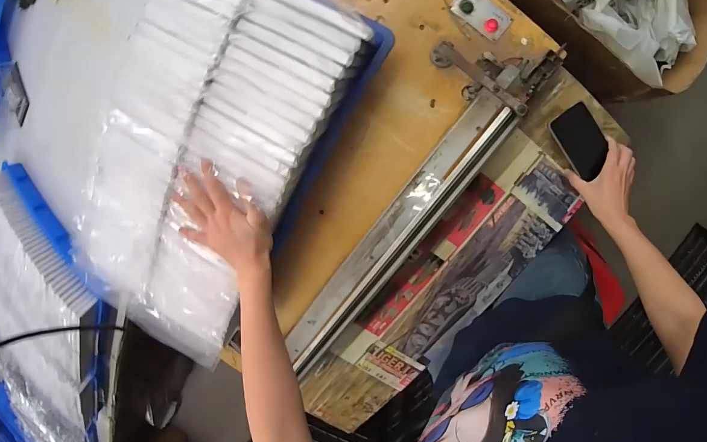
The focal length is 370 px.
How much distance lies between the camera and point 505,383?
25.0cm

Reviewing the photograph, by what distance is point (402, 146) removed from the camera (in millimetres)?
559

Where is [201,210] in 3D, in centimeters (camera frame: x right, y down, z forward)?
(-20.9, -1.2, 47.8)

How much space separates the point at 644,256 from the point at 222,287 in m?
0.58

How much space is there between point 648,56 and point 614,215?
377mm

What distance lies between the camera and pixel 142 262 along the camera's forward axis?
1.662 feet

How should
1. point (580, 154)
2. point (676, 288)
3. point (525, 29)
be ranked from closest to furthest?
point (676, 288)
point (525, 29)
point (580, 154)

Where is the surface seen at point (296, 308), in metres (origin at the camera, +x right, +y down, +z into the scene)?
(-0.111, 0.162, 0.685)

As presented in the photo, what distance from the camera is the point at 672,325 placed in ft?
0.97

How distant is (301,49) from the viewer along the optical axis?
1.286 ft

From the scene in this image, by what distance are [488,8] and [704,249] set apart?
151.3cm

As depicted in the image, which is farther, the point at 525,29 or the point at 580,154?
the point at 580,154

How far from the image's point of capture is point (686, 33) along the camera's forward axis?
425 millimetres

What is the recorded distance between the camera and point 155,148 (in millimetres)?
459

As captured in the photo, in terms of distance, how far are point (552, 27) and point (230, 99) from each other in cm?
51.5

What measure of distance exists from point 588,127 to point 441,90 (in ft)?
0.84

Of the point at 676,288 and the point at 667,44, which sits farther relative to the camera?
the point at 667,44

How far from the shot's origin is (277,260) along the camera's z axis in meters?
0.67

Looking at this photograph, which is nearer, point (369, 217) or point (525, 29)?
point (525, 29)

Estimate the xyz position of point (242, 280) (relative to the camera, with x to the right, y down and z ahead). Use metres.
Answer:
(-0.147, 0.077, 0.467)

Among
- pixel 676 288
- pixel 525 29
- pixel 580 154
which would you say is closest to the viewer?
pixel 676 288

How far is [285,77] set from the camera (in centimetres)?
40.6

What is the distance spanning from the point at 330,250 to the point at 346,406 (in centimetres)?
42.1
